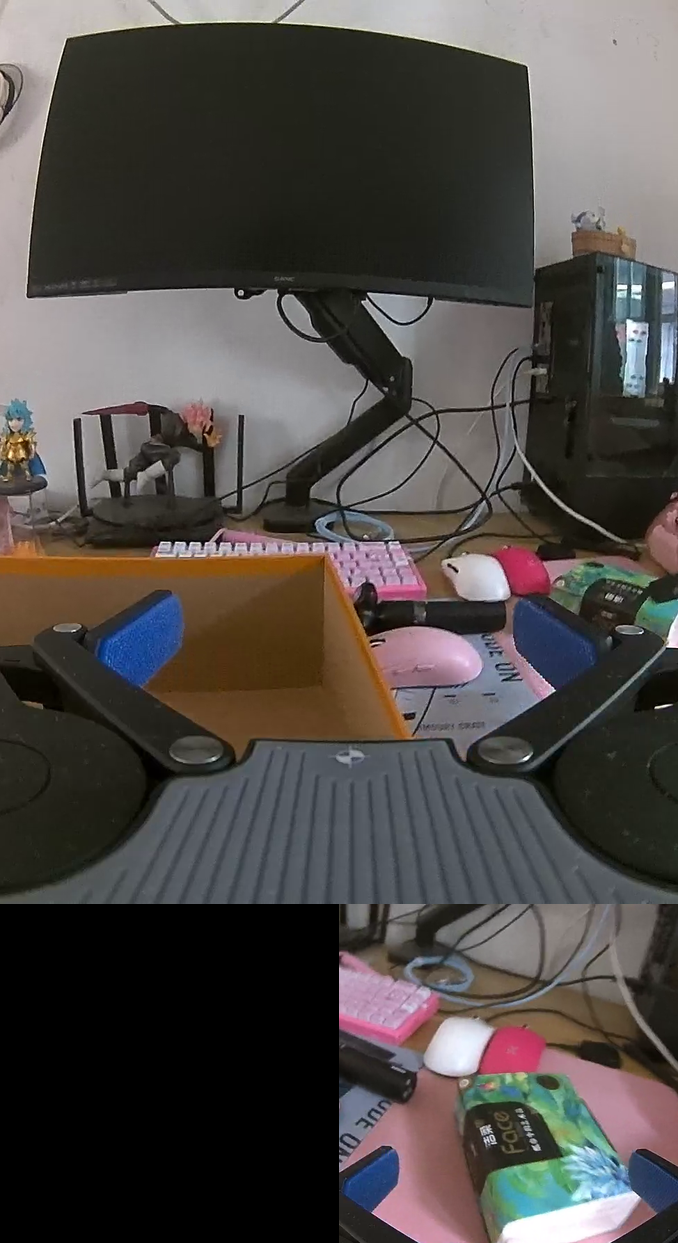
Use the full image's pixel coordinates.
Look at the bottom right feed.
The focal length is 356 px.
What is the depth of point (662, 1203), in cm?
9.7
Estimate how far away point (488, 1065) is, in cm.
34.0
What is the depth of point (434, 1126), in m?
0.287
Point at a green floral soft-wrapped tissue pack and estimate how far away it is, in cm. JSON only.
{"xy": [542, 1150], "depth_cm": 22.0}
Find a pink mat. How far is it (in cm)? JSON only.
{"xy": [433, 1128], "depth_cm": 28.6}
